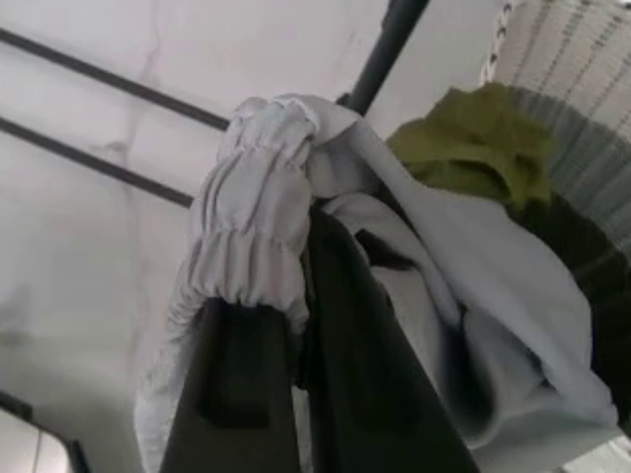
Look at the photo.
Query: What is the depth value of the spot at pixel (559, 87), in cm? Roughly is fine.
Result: 79 centimeters
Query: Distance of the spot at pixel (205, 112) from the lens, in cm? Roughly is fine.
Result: 105 centimeters
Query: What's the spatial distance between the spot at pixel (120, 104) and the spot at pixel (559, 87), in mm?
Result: 638 millimeters
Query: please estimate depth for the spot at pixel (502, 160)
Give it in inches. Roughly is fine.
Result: 20 inches
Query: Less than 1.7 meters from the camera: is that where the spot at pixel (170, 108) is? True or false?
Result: true
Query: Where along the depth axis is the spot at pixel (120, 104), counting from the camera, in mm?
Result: 1025 millimeters
